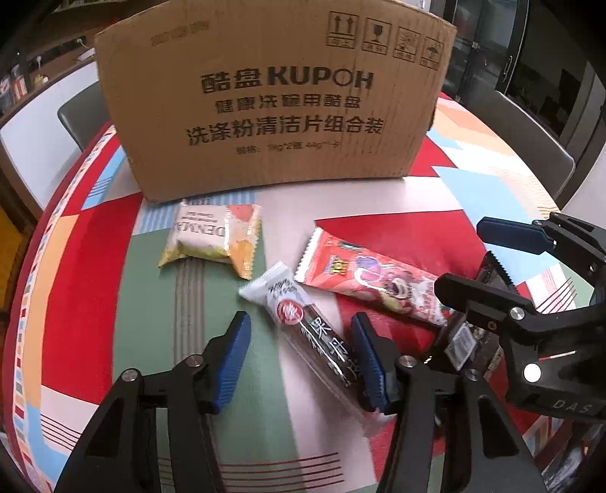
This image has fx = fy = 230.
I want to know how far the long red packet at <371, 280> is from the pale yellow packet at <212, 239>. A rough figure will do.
It's about 4 in.
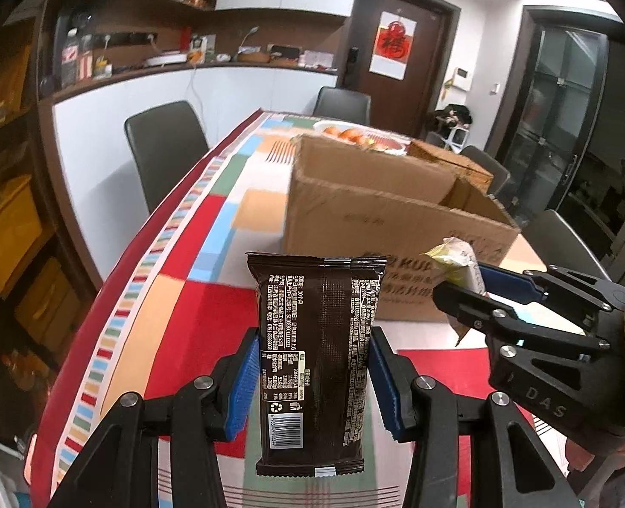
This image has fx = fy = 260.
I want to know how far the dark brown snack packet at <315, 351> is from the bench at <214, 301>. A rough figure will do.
It's about 8 in.
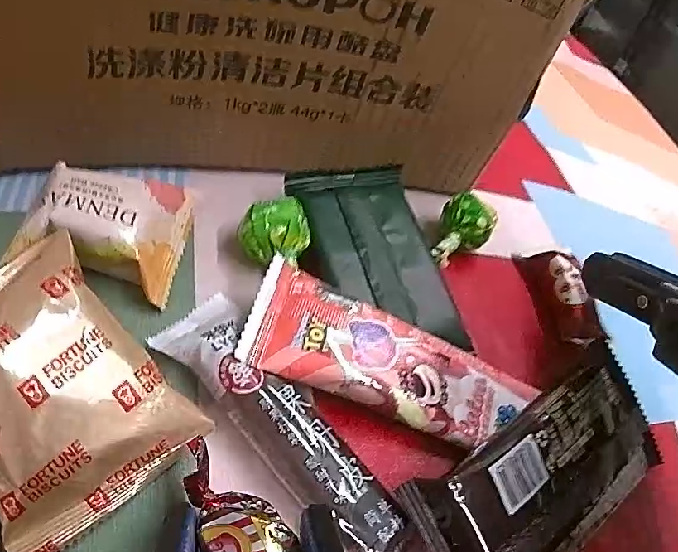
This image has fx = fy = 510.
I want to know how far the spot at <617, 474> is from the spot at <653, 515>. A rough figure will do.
It's about 2 in.
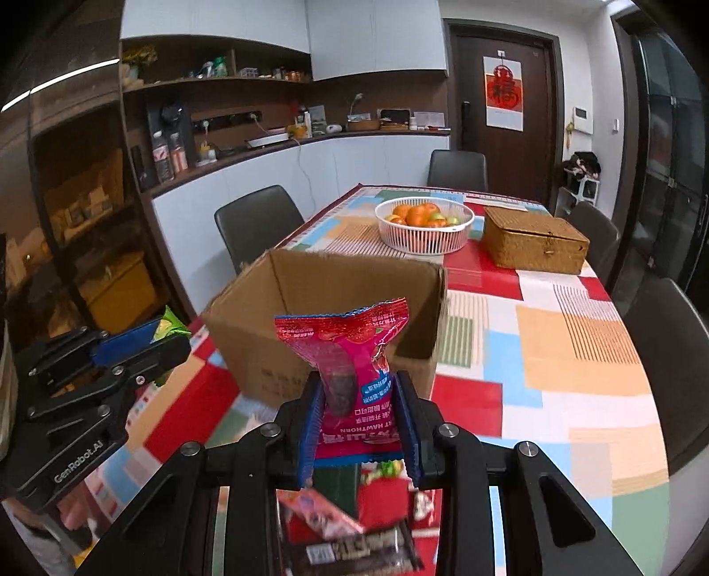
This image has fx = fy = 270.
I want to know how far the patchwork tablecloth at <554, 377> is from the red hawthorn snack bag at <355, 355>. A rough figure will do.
It's about 14 in.
